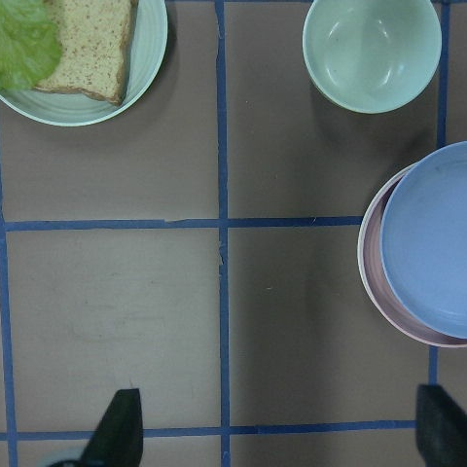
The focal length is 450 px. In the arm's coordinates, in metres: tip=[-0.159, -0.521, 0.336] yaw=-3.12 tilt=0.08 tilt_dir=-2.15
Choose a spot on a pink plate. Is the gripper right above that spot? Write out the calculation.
Pink plate: at (381, 296)
Where the gripper would land: (240, 273)
Gap right in the image ≈ 0.154 m
Gap up in the image ≈ -0.027 m
Image right, in the arm's axes = (cos(yaw), sin(yaw)) = (cos(-3.12), sin(-3.12)) = (-1.000, -0.022)
Image up, in the arm's axes = (-sin(yaw), cos(yaw)) = (0.022, -1.000)
Move = gap right × image right + gap up × image up = 0.154 × (-1.000, -0.022) + (-0.027) × (0.022, -1.000) = (-0.155, 0.024) m
Target = tip + move = (-0.159, -0.521) + (-0.155, 0.024) = (-0.314, -0.497) m
Distance to move = √((-0.155)² + 0.024²) = 0.157 m
Lined up (within 0.02 m)? 0.157 ≥ 0.02, so no
